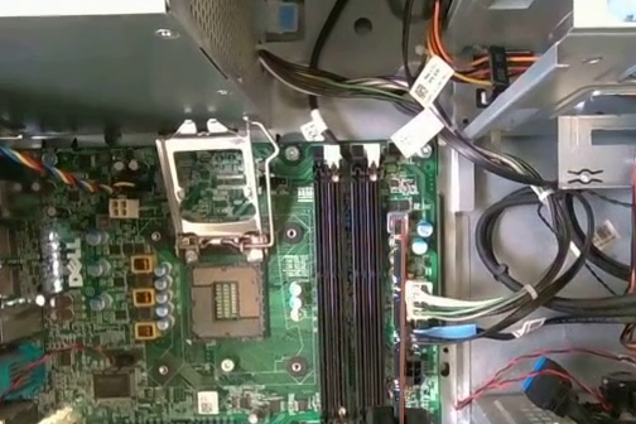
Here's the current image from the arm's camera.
(1) If you numbered the open processor socket and the ram from right to left, which would get number 1: the ram or the open processor socket?
Solution: the ram
(2) For a viewer looking at a mirror reflection of this photo, which item sits on the right-hand side, the open processor socket or the ram?
Solution: the open processor socket
